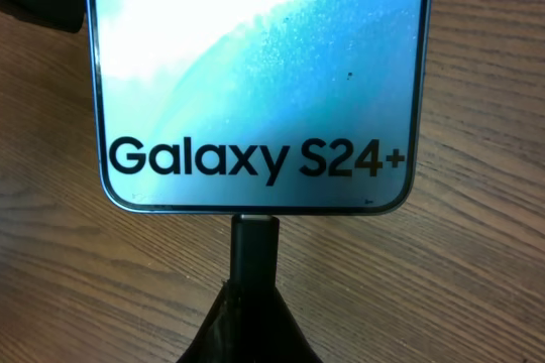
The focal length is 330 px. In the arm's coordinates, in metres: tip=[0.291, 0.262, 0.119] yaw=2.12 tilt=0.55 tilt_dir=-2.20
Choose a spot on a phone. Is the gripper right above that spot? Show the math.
Phone: pixel (257, 94)
Spot straight below the gripper: (302, 247)
Offset right in the picture ≈ 0.006 m, after correcting for the viewing angle (in raw pixels, the point is left of the landing spot)
Offset up in the picture ≈ 0.052 m
Picture right, in the arm's axes = (cos(yaw), sin(yaw)) = (cos(2.12), sin(2.12)) = (-0.522, 0.853)
Picture up, in the arm's axes = (-sin(yaw), cos(yaw)) = (-0.853, -0.522)
Move = offset right * picture right + offset up * picture up = 0.006 * (-0.522, 0.853) + 0.052 * (-0.853, -0.522) = (-0.047, -0.022) m
Target = tip + move = (0.291, 0.262) + (-0.047, -0.022) = (0.244, 0.240) m
Length of the move = sqrt((-0.047)^2 + (-0.022)^2) = 0.052 m
Lined up (within 0.02 m)? 0.052 >= 0.02, so no
